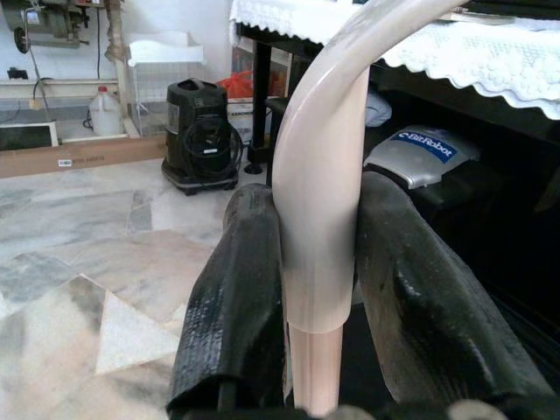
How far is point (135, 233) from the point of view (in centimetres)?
123.6

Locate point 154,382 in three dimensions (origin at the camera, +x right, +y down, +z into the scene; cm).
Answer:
(-29.8, 41.5, 81.5)

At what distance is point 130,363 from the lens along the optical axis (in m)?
0.846

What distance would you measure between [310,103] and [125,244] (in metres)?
1.246

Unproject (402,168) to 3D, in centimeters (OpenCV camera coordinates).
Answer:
(26.2, -7.7, 77.5)

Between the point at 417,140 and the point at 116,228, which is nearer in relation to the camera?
the point at 417,140

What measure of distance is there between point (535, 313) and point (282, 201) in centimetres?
103.0

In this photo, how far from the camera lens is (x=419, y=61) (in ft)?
2.543

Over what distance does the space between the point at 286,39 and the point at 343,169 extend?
47.16 inches

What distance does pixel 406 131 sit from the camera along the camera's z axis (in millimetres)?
886

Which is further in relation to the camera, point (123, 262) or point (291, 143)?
point (123, 262)

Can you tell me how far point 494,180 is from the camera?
804 mm

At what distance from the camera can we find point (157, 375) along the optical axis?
2.718 feet

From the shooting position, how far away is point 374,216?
0.260 feet

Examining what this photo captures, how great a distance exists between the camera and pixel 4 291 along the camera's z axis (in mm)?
977

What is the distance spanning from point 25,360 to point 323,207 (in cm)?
103.7

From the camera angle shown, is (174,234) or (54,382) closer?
(54,382)

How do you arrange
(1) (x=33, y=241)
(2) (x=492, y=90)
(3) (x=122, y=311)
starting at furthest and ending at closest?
(1) (x=33, y=241) → (3) (x=122, y=311) → (2) (x=492, y=90)

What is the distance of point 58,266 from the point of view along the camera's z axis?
1071mm

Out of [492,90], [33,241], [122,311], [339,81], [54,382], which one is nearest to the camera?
[339,81]

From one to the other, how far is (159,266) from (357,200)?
1127 mm

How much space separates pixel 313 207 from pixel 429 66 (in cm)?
79.9

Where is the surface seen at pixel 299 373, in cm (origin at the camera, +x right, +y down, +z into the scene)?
(0.6, 5.7, 11.9)
